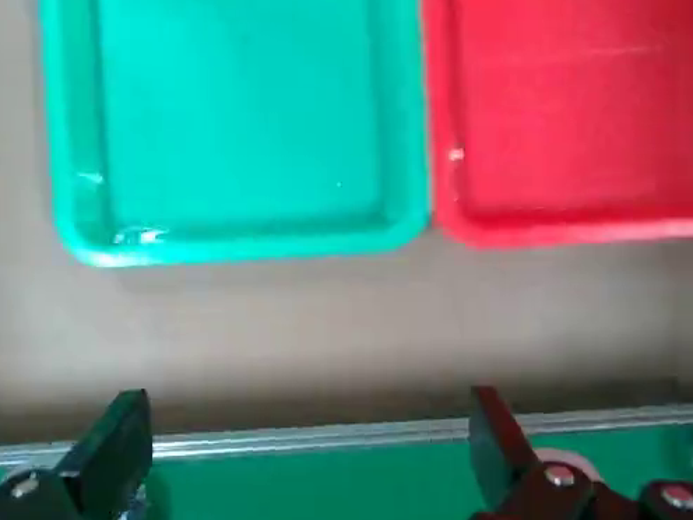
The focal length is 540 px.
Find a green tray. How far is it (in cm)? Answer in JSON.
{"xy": [232, 30], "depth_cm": 40.0}
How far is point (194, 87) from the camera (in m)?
0.401
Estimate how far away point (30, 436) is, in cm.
40.9
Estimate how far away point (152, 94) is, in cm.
40.2
